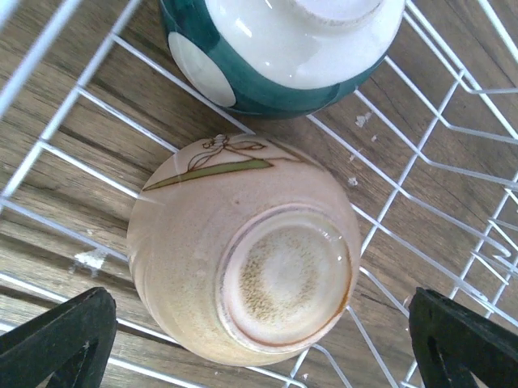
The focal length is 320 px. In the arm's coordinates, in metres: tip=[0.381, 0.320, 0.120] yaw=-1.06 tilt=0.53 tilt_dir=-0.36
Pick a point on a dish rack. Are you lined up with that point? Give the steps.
Dish rack: pixel (503, 263)
Going straight down, the gripper lands at: (247, 291)
Gap right in the picture ≈ 0.316 m
Gap up in the picture ≈ -0.060 m, ignoring height (the point only appears above the landing spot because of the viewpoint)
Picture right, in the arm's axes = (cos(yaw), sin(yaw)) = (cos(-1.06), sin(-1.06)) = (0.489, -0.872)
Picture up, in the arm's axes = (-sin(yaw), cos(yaw)) = (0.872, 0.489)
Move = gap right × picture right + gap up × picture up = 0.316 × (0.489, -0.872) + (-0.060) × (0.872, 0.489) = (0.102, -0.305) m
Goal = tip + move = (0.381, 0.320) + (0.102, -0.305) = (0.483, 0.015) m
Length of the move = √(0.102² + (-0.305)²) = 0.322 m
Lined up (within 0.02 m)? 0.322 ≥ 0.02, so no
